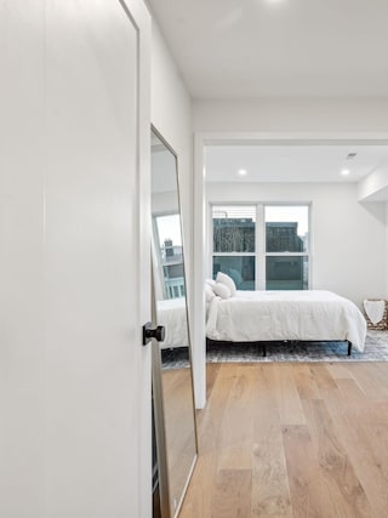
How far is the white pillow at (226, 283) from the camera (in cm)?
518.0
